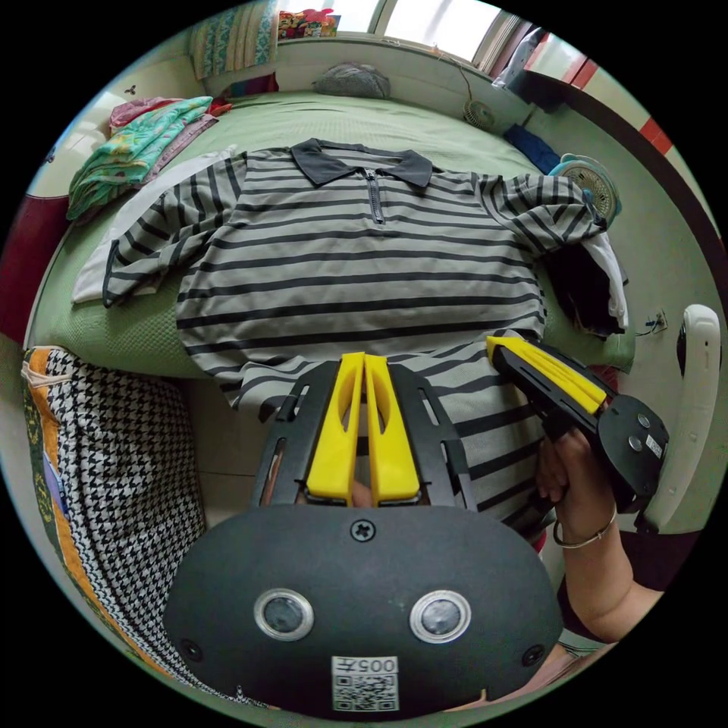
Operator: please estimate depth for pixel 392,313
No need to be exact.
Robot: 25 centimeters
Operator: Next, the distance between pixel 392,313 and pixel 309,224. No need to be exact.
Robot: 17 centimeters
Operator: Does pixel 309,224 lie farther from the camera than pixel 200,451?
Robot: nope
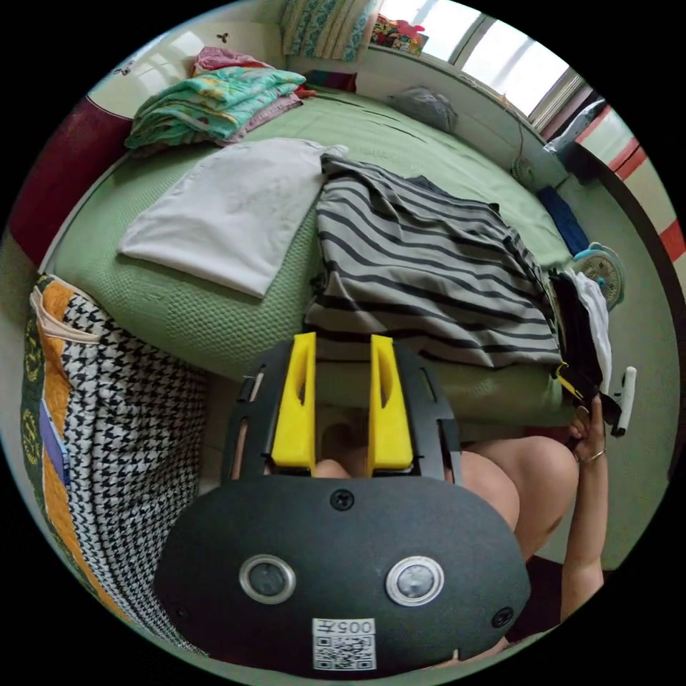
Operator: please estimate depth for pixel 491,344
No need to be exact.
Robot: 26 centimeters
Operator: Next, the distance between pixel 246,189 and pixel 491,344. No need to be exact.
Robot: 45 centimeters
